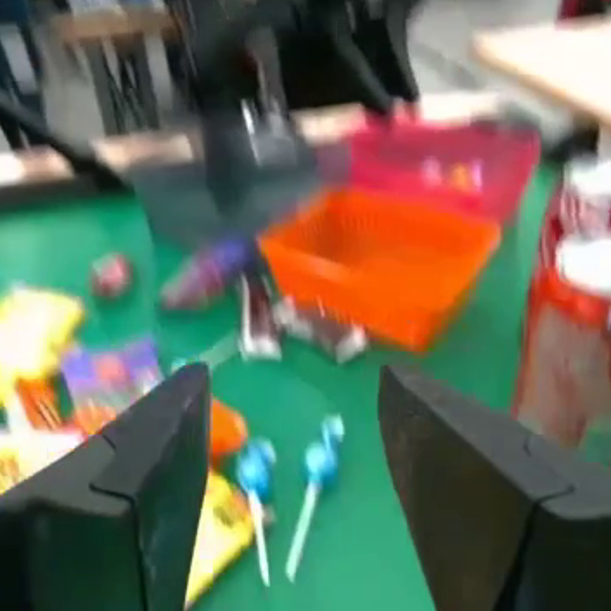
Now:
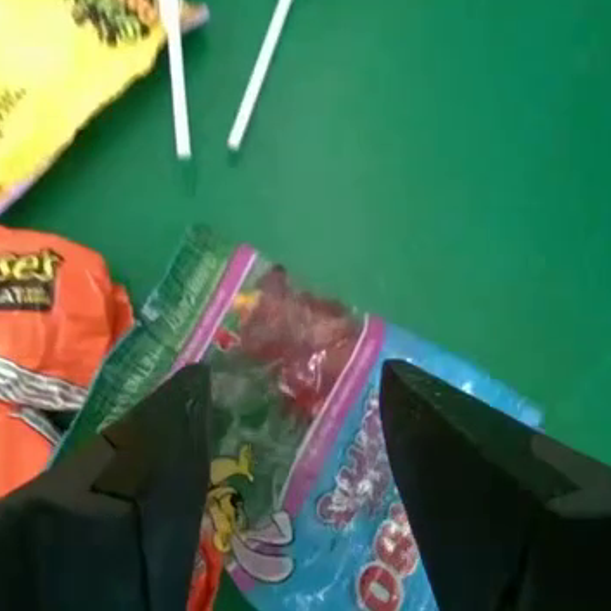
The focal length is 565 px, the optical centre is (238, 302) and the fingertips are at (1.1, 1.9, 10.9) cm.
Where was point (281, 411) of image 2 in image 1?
out of view
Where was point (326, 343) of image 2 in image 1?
out of view
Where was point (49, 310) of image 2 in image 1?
out of view
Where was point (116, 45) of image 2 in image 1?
[232, 531]
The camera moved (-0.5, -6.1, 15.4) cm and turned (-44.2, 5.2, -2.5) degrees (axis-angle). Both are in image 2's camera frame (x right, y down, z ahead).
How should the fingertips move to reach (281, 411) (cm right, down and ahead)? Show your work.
Match in image 1: out of view, so can't triangulate
Depth ≈ 12.4 cm
Right of the camera = (x - centre x) × depth / focal length = (281 - 238) × 12.4 / 565 = 0.9 cm
Down from the camera = (y - centre y) × depth / focal length = (411 - 302) × 12.4 / 565 = 2.4 cm
From the fingertips = (right, down, depth) - fingertips = (0.9, 2.4, 12.4) - (1.1, 1.9, 10.9) = (-0.2, 0.5, 1.5) cm
Would the fingertips close on that exact spot? maybe
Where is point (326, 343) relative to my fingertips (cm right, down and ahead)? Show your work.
Match in image 1: out of view, so can't triangulate
Depth ≈ 12.8 cm
Right of the camera = (x - centre x) × depth / focal length = (326 - 238) × 12.8 / 565 = 2.0 cm
Down from the camera = (y - centre y) × depth / focal length = (343 - 302) × 12.8 / 565 = 0.9 cm
From the fingertips = (right, down, depth) - fingertips = (2.0, 0.9, 12.8) - (1.1, 1.9, 10.9) = (0.9, -1.0, 1.9) cm
Would the fingertips close on that exact spot? no
